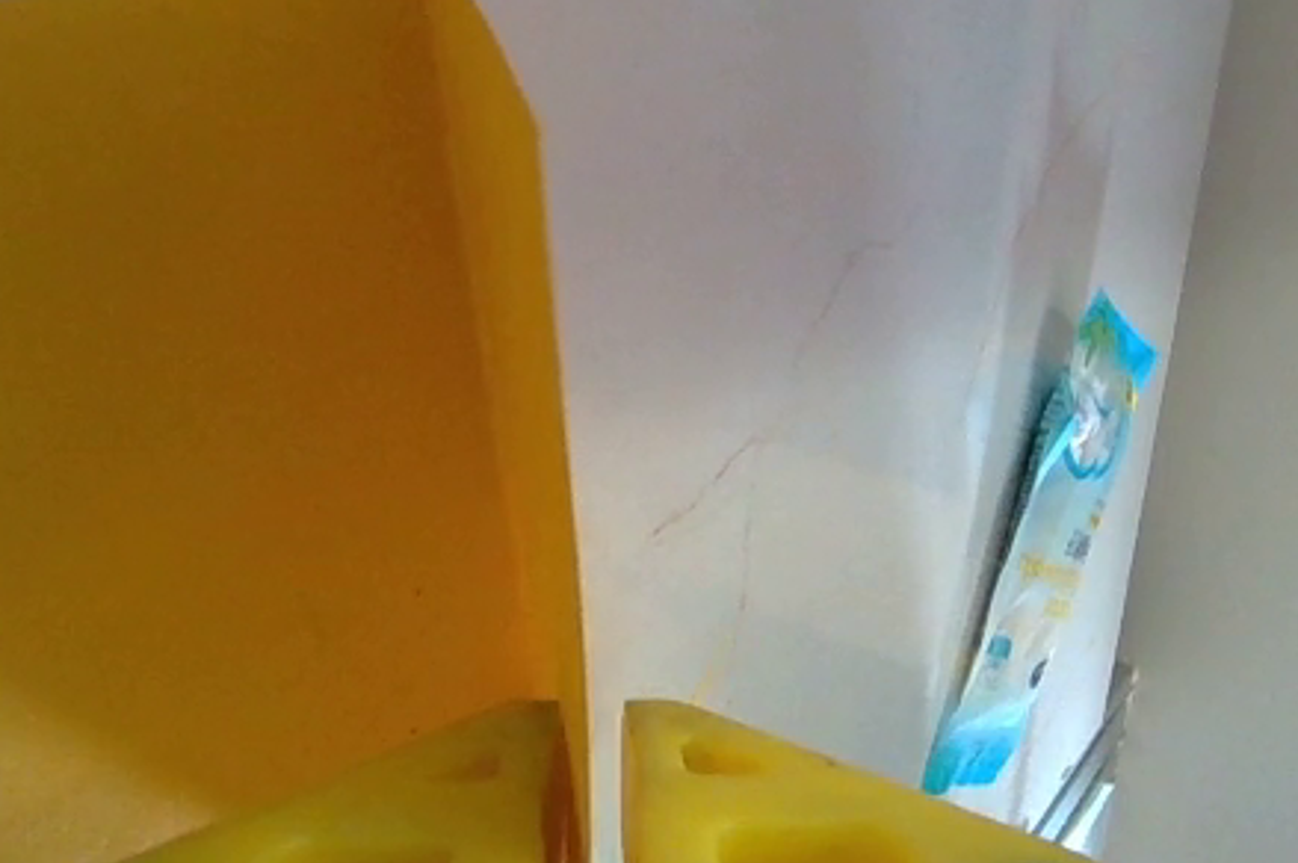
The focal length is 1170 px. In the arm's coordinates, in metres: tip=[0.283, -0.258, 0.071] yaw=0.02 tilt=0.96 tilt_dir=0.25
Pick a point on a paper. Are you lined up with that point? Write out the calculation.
Paper: at (72, 450)
Spot straight below the gripper: (179, 581)
Offset right in the picture ~ -0.011 m
Offset up in the picture ~ 0.018 m
Picture right, in the arm's axes = (cos(yaw), sin(yaw)) = (cos(0.02), sin(0.02)) = (1.000, 0.020)
Picture up, in the arm's axes = (-sin(yaw), cos(yaw)) = (-0.020, 1.000)
Move = offset right * picture right + offset up * picture up = -0.011 * (1.000, 0.020) + 0.018 * (-0.020, 1.000) = (-0.011, 0.018) m
Goal = tip + move = (0.283, -0.258) + (-0.011, 0.018) = (0.272, -0.240) m
Length of the move = sqrt((-0.011)**2 + 0.018**2) = 0.021 m
Lined up (within 0.02 m)? 0.021 >= 0.02, so no
